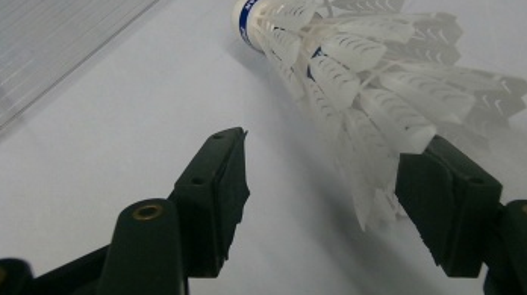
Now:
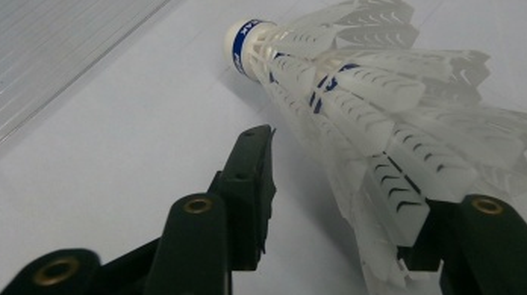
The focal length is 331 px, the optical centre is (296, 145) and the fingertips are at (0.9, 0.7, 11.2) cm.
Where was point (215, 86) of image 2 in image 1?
[224, 57]
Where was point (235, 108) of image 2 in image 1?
[241, 76]
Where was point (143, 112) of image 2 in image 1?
[159, 78]
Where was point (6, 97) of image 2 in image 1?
[36, 65]
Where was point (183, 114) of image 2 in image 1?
[195, 80]
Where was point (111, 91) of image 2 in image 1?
[131, 59]
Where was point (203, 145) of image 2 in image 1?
[212, 108]
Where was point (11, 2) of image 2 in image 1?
out of view
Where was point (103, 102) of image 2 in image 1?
[124, 69]
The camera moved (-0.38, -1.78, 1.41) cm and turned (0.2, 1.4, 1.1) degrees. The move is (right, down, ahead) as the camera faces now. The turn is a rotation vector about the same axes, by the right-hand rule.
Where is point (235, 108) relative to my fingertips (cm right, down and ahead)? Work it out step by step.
Match in image 1: (241, 76)
Lens distortion: small
With the camera's turn undone = (241, 76) rotated by (-0.2, -1.4, -1.1) degrees = (231, 78)
Shift in y = 78 - 108 = -30 px
Pixels from centre = 78 - 145 = -67 px
Depth = (focal length × move down - pixels from centre × move ahead) / shift = (331 × (-1.78) - (-67) × 1.41) / (-30) = (-589.18 - (-94.47)) / (-30) = -494.71 / (-30) = 16.5 cm
Right of the camera = (x - centre x) × depth / focal length = (235 - 296) × 16.5 / 331 = -3.0 cm
Down from the camera = (y - centre y) × depth / focal length = (108 - 145) × 16.5 / 331 = -1.8 cm
From the fingertips = (right, down, depth) - fingertips = (-3.0, -1.8, 16.5) - (0.9, 0.7, 11.2) = (-3.9, -2.5, 5.3) cm
Would closing now pinch that exact spot? no
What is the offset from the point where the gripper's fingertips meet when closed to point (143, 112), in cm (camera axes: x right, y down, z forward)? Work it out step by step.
Match in image 1: (159, 78)
Lens distortion: small
With the camera's turn undone = (159, 78) rotated by (-0.2, -1.4, -1.1) degrees = (148, 81)
Shift in y = 81 - 112 = -31 px
Pixels from centre = 81 - 145 = -64 px
Depth = (focal length × move down - pixels from centre × move ahead) / shift = (331 × (-1.78) - (-64) × 1.41) / (-31) = (-589.18 - (-90.24)) / (-31) = -498.94 / (-31) = 16.1 cm
Right of the camera = (x - centre x) × depth / focal length = (143 - 296) × 16.1 / 331 = -7.4 cm
Down from the camera = (y - centre y) × depth / focal length = (112 - 145) × 16.1 / 331 = -1.6 cm
From the fingertips = (right, down, depth) - fingertips = (-7.4, -1.6, 16.1) - (0.9, 0.7, 11.2) = (-8.3, -2.3, 4.9) cm
Would closing now pinch that exact spot? no
